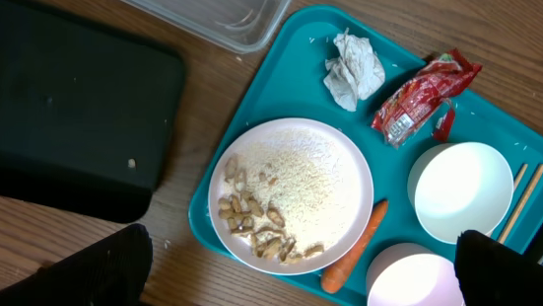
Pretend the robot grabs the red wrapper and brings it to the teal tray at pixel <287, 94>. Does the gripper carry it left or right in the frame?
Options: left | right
left
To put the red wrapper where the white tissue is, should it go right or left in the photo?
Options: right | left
left
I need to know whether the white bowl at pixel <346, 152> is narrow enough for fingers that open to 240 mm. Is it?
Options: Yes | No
Yes
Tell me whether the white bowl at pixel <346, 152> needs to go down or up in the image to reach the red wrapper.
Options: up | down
up
